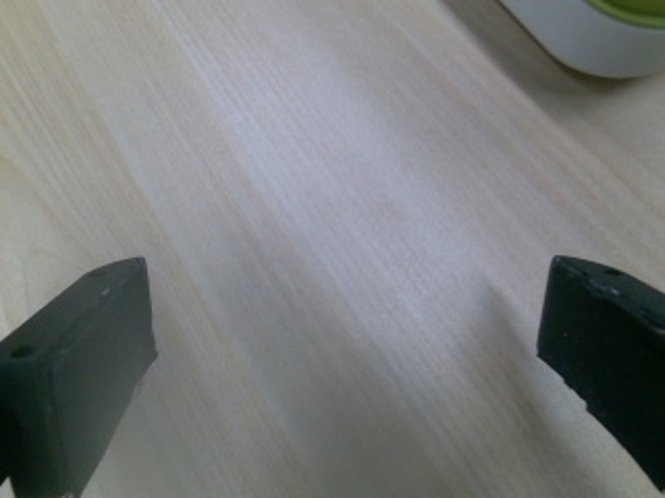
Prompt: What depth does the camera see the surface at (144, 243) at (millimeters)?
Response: Roughly 126 mm.

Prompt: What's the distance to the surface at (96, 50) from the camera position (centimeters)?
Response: Its depth is about 14.2 cm.

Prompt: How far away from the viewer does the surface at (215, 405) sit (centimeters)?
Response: About 11.6 cm from the camera.

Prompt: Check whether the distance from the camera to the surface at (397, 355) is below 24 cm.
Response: yep

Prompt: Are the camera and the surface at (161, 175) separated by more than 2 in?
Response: yep

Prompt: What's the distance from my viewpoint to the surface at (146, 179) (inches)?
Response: Close to 5.1 in.

